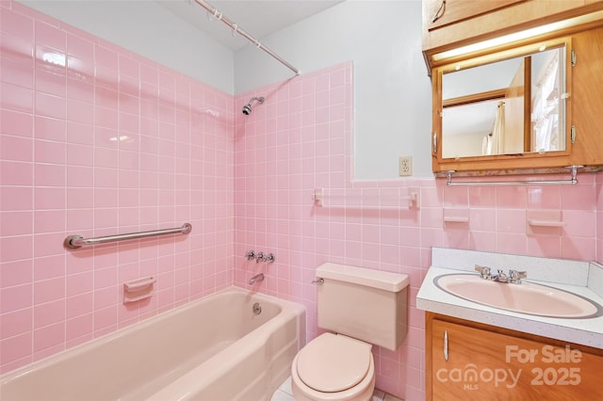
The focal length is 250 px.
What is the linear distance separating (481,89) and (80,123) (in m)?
2.03

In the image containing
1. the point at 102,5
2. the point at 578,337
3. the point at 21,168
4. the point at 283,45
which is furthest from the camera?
the point at 283,45

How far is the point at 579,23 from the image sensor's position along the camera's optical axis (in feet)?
3.12

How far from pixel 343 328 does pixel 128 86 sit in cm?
191

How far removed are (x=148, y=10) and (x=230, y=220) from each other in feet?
5.02

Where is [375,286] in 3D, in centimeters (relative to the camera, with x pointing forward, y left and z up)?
(133, -39, -46)

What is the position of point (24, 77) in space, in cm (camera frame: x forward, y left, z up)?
(113, 126, 56)

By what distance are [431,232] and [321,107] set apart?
104 centimetres

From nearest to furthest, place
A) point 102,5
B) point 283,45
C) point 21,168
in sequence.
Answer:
point 21,168, point 102,5, point 283,45

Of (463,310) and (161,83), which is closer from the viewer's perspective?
(463,310)

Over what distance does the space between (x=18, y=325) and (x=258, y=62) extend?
2112mm

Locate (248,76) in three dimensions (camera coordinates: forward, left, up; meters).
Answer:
(2.07, 0.44, 1.03)

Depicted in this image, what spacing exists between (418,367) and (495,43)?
167 cm

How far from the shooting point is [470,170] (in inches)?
47.4

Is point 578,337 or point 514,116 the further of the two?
point 514,116

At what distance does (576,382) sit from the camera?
0.73 metres

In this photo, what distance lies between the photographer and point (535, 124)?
1088 mm

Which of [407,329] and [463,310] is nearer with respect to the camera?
[463,310]

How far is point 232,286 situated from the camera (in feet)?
7.00

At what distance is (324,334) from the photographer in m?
1.44

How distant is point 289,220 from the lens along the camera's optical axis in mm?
1835

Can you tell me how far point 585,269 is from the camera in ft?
3.36

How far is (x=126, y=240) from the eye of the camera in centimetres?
147
